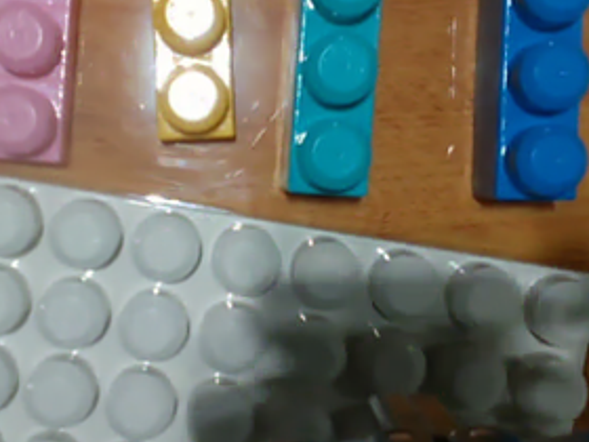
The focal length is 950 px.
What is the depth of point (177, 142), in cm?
39.1
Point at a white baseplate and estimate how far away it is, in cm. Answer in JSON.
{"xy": [301, 316], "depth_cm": 37.8}
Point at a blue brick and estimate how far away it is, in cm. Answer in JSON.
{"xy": [535, 70], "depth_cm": 34.8}
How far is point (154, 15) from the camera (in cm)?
36.7
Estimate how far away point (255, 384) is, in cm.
38.3
